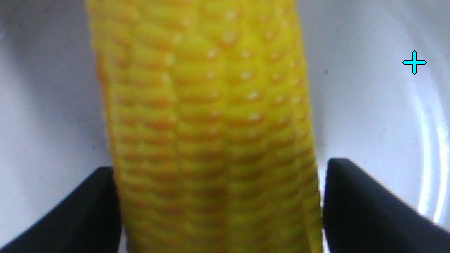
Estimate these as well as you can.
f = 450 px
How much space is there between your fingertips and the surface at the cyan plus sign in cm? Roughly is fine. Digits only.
6
